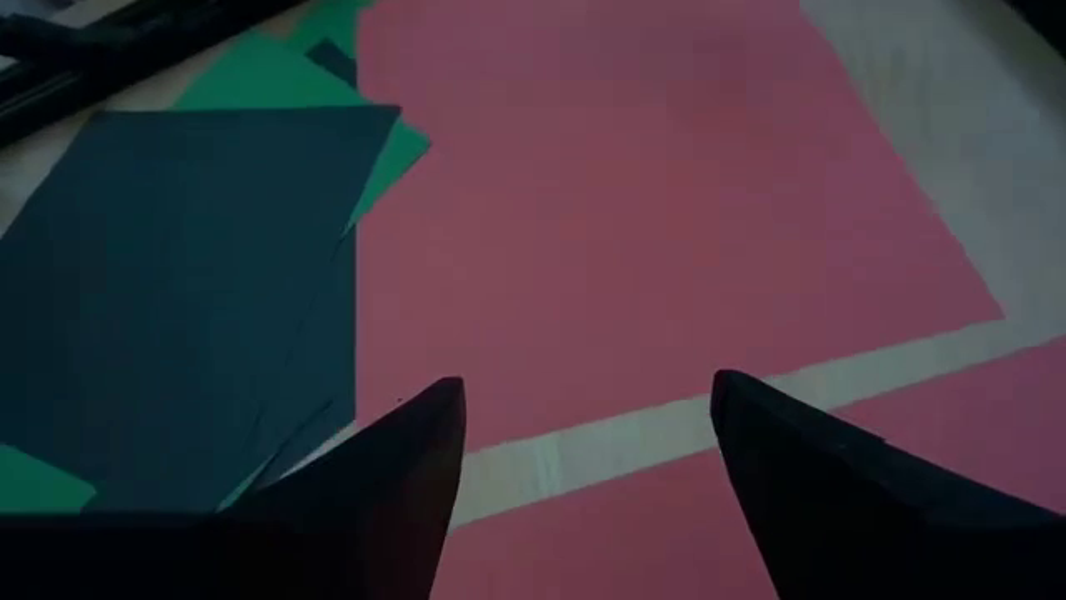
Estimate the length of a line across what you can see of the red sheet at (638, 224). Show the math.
Real size ≈ 24.5 cm
Edge pixels: (360, 224), (941, 224)
Apparent size = 941 − 360 = 581 px
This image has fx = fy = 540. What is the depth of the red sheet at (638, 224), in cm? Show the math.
Distance = focal length × real size ÷ apparent size = 540 × 24.5 ÷ 581 = 22.8 cm
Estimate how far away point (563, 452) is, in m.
0.193
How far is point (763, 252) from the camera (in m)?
0.200
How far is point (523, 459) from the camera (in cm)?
19.7
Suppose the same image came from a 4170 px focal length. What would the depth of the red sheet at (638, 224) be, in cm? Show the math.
Distance = focal length × real size ÷ apparent size = 4170 × 24.5 ÷ 581 = 175.8 cm
